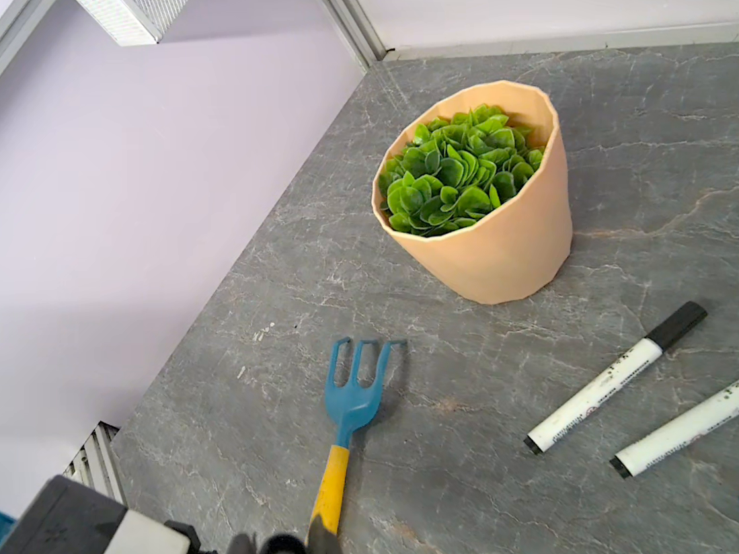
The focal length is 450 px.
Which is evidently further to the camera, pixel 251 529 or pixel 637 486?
pixel 251 529

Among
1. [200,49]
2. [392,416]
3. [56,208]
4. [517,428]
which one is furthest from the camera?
[200,49]

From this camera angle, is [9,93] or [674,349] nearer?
[674,349]

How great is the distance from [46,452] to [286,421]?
1.448 ft

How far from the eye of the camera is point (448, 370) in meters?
0.41

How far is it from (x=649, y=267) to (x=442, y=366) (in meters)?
0.16

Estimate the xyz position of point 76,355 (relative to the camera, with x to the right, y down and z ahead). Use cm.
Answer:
(-43.3, 10.8, 59.4)

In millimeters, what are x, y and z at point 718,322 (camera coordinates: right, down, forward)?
(218, 29, 341)

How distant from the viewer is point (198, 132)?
0.62 metres

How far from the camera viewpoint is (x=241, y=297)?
626mm

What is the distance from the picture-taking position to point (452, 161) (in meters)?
0.36

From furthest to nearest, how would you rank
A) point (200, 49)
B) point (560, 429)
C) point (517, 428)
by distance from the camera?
point (200, 49) → point (517, 428) → point (560, 429)

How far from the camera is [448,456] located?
0.38m

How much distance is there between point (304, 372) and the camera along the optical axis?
0.50 m

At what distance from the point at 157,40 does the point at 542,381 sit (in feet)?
1.48

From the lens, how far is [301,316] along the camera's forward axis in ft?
1.78

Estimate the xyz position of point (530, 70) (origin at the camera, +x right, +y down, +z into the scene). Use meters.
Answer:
(0.166, -0.209, 0.551)

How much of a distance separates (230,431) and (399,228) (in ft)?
1.02

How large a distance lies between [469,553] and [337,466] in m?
0.12

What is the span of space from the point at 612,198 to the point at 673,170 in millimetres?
42

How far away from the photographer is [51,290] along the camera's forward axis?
54.8 centimetres

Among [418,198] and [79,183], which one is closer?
[418,198]

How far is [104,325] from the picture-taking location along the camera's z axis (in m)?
0.61
